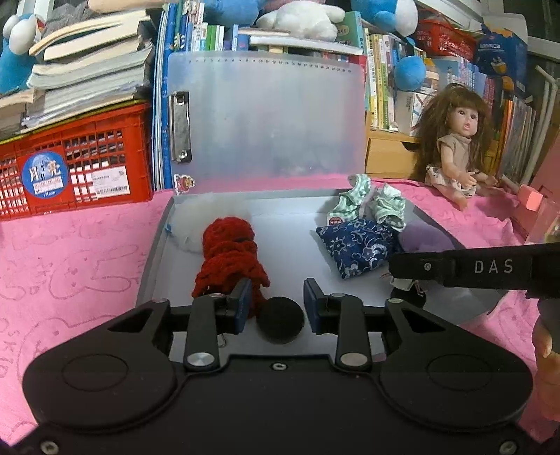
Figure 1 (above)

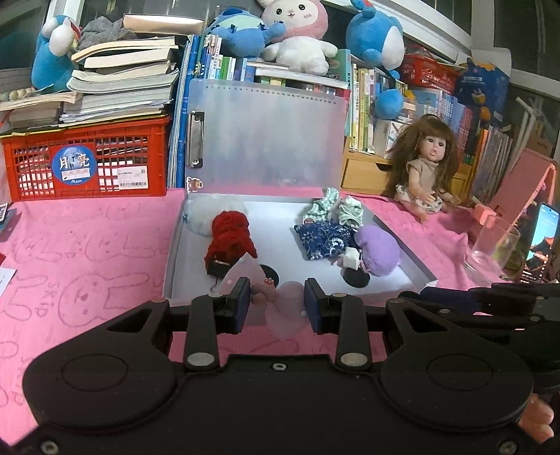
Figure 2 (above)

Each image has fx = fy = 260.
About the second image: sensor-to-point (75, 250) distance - 267 millimeters
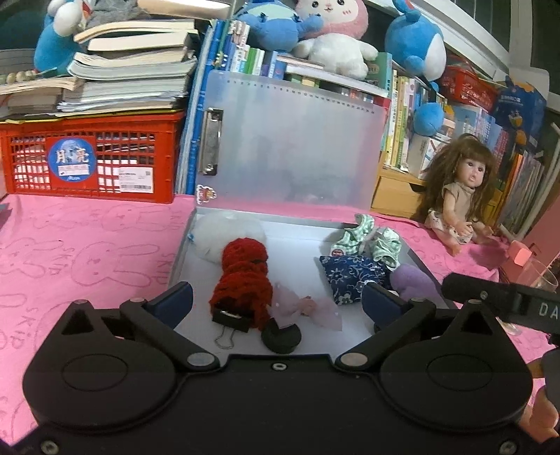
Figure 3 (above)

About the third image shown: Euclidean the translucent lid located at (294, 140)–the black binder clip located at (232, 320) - 307 millimeters
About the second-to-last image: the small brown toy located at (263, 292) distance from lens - 150 millimeters
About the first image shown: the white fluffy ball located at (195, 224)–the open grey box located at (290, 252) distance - 98 millimeters
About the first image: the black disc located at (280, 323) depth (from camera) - 169 millimeters
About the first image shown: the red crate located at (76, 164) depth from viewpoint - 300 millimeters
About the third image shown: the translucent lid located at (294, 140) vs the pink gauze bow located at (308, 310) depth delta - 186 millimeters
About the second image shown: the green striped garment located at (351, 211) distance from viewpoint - 363 millimeters
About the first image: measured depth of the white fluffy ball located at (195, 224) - 247 millimeters
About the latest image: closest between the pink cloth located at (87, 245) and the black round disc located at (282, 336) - The black round disc
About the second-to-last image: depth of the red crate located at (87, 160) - 378 millimeters
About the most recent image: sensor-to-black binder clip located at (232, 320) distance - 206 millimeters
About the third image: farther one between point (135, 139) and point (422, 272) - Point (135, 139)
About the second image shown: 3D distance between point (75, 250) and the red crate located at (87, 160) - 204 millimeters
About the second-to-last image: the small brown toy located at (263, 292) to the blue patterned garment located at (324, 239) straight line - 203 millimeters
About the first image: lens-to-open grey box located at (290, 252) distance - 259 millimeters
